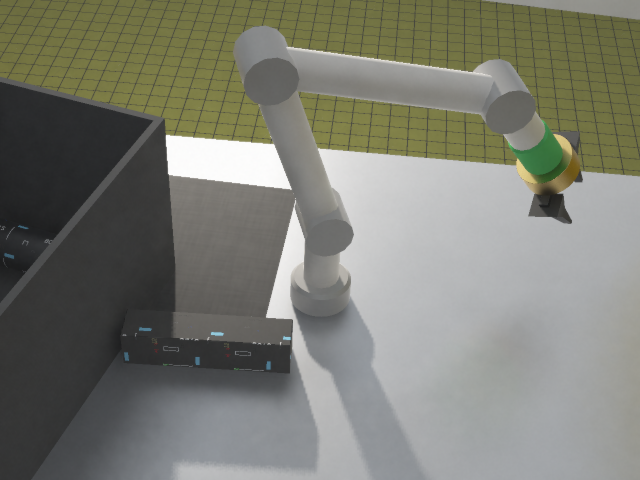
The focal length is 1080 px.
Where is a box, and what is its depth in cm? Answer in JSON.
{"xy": [207, 341], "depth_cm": 114.2}
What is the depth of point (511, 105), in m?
1.072
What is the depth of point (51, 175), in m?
1.243
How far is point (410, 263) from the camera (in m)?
1.308
